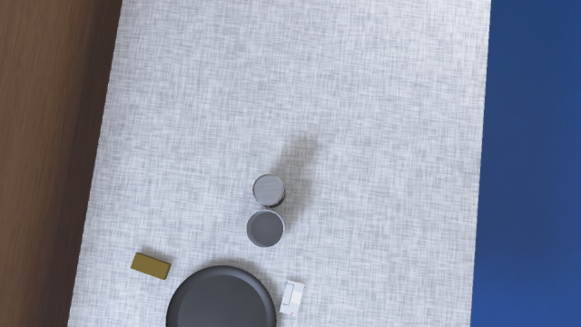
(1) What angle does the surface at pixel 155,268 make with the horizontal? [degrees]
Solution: 0 deg
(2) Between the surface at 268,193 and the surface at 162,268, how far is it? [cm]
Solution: 31.0 centimeters
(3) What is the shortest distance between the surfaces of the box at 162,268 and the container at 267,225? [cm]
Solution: 19.4 centimeters
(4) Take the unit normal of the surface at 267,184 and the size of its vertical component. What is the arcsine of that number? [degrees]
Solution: 90 deg
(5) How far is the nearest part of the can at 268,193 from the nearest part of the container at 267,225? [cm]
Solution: 0.8 centimeters
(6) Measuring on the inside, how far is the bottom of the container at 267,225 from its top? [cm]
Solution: 9.5 centimeters
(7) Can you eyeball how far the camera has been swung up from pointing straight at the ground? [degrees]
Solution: 8 deg
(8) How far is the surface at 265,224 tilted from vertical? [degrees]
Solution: 90 deg
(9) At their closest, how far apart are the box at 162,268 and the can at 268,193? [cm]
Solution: 24.6 centimeters
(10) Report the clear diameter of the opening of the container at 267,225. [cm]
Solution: 7.8 centimeters
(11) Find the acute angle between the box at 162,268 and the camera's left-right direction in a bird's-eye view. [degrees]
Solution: 19 deg
